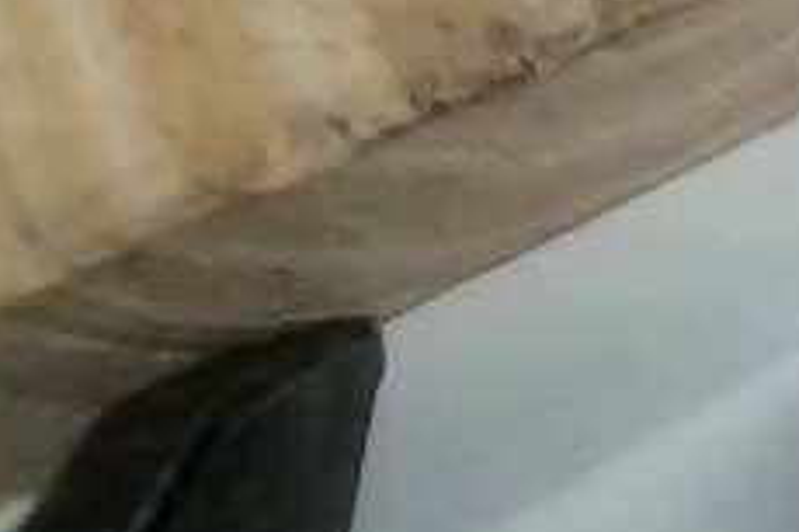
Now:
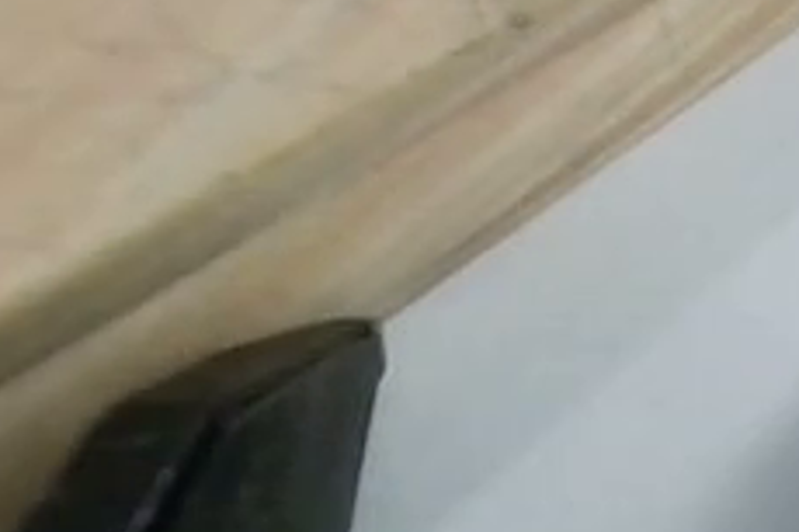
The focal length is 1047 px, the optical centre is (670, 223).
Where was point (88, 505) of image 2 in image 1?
on the gripper
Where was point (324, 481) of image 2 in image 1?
on the gripper
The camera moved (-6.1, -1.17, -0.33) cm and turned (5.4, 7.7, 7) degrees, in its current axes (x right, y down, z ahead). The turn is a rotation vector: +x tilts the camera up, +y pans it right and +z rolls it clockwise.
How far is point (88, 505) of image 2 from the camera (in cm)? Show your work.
Same point in image 1: it moves with the camera, so can't triangulate
Estimated depth ≈ 6.5 cm
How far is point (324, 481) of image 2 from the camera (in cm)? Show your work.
Same point in image 1: it moves with the camera, so can't triangulate
Estimated depth ≈ 8.8 cm
